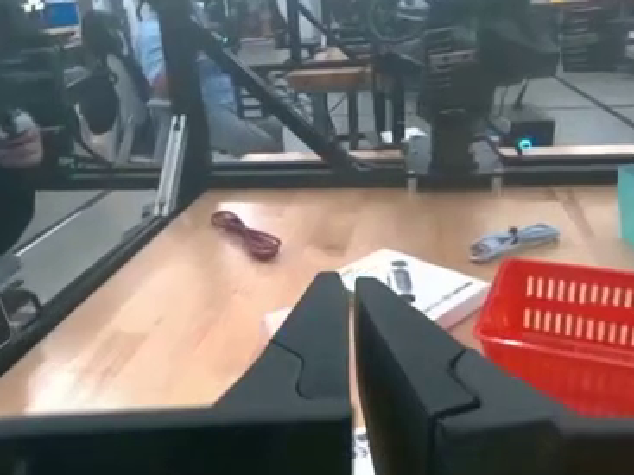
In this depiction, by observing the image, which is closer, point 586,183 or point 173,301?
point 173,301

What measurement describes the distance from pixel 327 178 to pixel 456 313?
14.69 inches

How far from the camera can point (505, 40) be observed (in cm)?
52.2

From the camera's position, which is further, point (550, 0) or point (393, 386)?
point (550, 0)

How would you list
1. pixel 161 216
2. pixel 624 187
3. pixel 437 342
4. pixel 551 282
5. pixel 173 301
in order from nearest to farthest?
pixel 437 342 → pixel 551 282 → pixel 173 301 → pixel 624 187 → pixel 161 216

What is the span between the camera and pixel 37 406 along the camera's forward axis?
1.238 ft

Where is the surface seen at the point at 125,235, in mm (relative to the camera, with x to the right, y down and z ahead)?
(-222, -2, 649)

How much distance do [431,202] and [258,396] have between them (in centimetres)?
64.5

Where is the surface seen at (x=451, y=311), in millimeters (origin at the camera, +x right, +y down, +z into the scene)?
(102, 56, 429)

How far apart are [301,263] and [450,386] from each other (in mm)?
489

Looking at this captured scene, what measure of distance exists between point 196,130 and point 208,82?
2.67 inches

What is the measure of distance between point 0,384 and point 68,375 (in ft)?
0.154

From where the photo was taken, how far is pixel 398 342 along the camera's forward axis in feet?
0.256

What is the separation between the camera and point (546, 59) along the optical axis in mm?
502

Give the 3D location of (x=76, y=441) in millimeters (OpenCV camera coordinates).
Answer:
(-15, 13, 35)

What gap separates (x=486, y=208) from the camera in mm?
657

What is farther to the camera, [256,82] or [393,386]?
[256,82]

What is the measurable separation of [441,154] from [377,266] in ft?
0.909

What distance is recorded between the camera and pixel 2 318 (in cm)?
42.7

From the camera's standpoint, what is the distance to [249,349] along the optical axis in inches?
16.68

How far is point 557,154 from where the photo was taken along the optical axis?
773 mm

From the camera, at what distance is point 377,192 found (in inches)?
28.92

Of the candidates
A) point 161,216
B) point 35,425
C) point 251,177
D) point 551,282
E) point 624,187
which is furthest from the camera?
point 251,177
